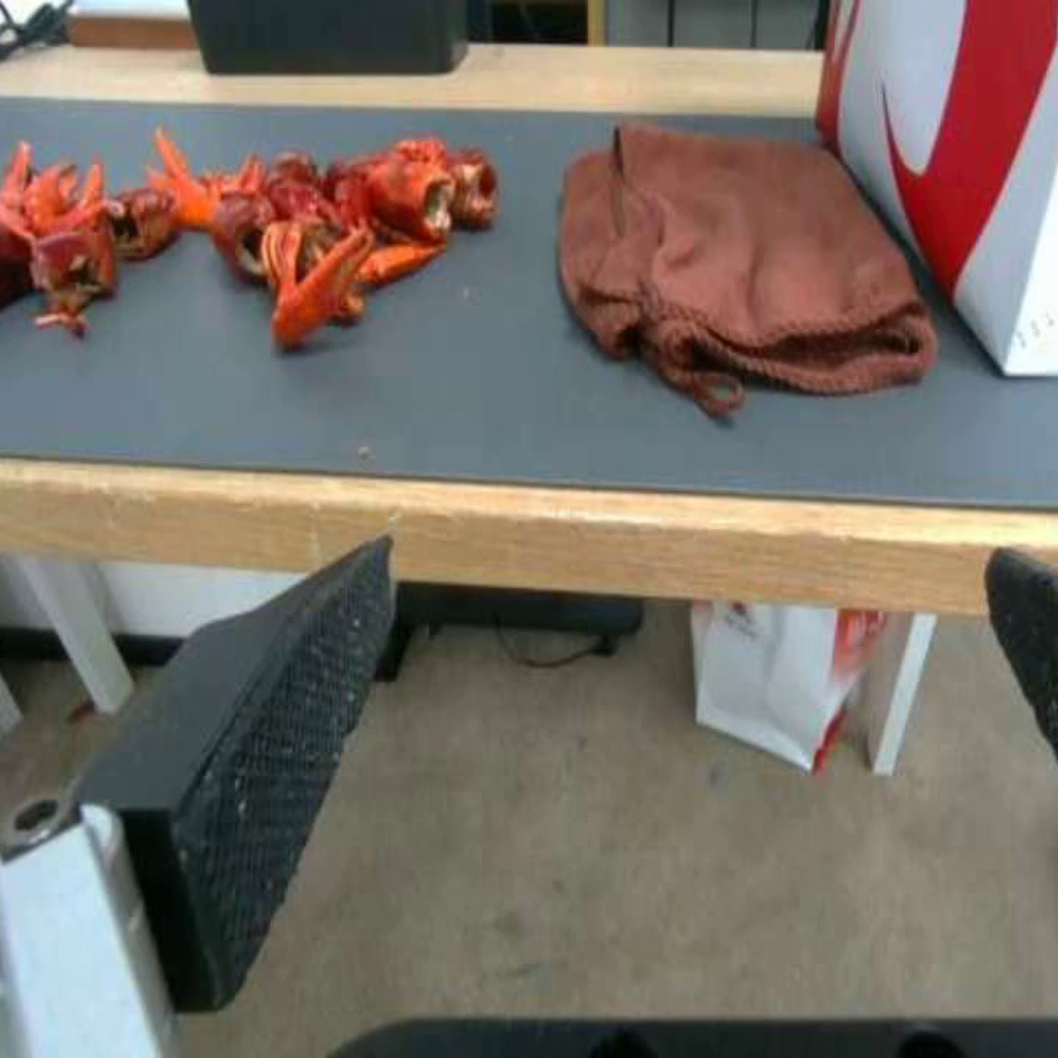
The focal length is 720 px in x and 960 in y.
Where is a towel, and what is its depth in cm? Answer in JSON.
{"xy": [741, 281], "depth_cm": 30.5}
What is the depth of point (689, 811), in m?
1.078
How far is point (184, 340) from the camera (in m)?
0.289
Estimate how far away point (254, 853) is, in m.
0.080
